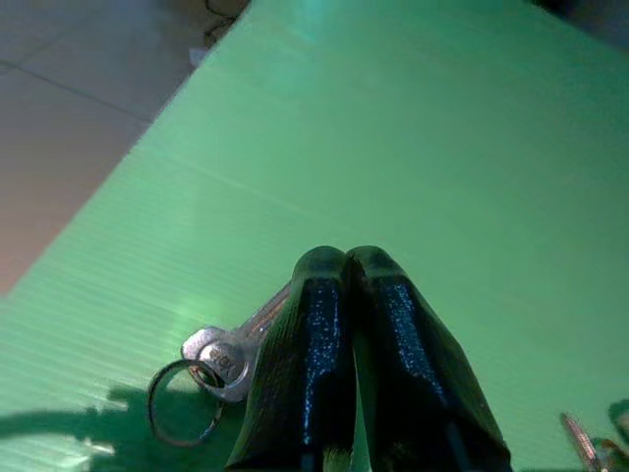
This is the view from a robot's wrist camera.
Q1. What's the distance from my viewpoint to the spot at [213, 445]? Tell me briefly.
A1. The spot at [213, 445] has a depth from the camera of 108 millimeters.

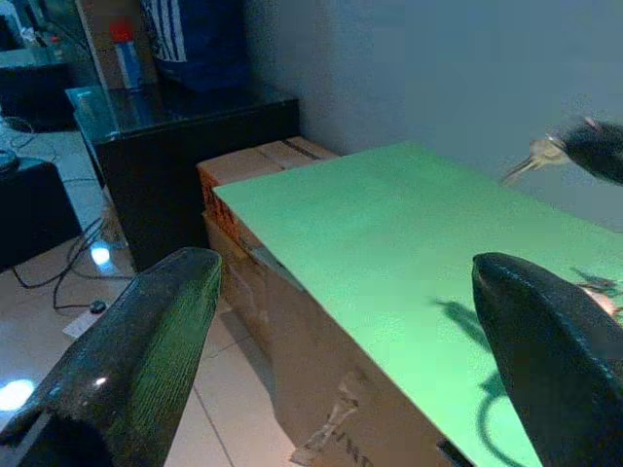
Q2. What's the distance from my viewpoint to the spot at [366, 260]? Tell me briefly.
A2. The spot at [366, 260] has a depth from the camera of 495 millimeters.

